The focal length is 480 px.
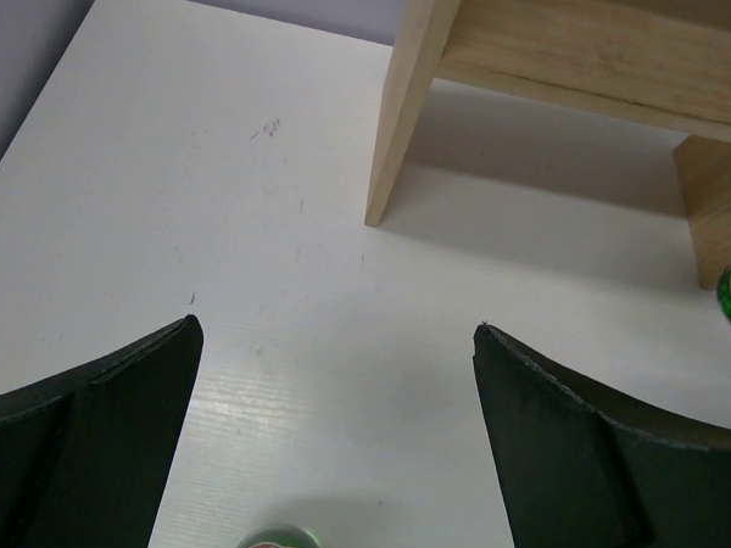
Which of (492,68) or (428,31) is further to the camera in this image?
(492,68)

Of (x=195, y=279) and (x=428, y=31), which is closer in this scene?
(x=428, y=31)

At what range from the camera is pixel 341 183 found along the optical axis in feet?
1.684

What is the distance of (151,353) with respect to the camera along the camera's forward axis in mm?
114

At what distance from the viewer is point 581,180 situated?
1.874 feet

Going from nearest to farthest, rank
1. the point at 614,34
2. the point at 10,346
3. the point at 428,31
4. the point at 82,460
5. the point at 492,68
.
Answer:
the point at 82,460 < the point at 428,31 < the point at 492,68 < the point at 614,34 < the point at 10,346

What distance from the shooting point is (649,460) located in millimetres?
62

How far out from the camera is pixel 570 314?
492mm

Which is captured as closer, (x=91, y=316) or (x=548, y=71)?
(x=548, y=71)

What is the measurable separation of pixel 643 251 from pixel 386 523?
407mm

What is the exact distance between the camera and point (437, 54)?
304 millimetres

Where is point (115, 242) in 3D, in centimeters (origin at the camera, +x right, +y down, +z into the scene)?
(-23.7, -2.9, 44.3)

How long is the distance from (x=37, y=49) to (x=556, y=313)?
24.66 inches

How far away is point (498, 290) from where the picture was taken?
49.0 cm

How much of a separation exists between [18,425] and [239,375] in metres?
0.354

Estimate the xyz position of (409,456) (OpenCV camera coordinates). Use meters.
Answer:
(0.038, 0.156, 0.408)

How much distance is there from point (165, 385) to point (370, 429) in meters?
0.314

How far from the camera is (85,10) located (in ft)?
1.918

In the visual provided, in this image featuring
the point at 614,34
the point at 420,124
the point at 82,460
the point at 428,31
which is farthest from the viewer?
the point at 420,124

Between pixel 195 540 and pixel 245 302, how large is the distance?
0.196 m

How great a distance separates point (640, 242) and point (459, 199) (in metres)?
0.215

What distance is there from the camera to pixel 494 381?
12.9cm

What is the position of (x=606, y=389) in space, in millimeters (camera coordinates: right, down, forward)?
(48, 23, 95)
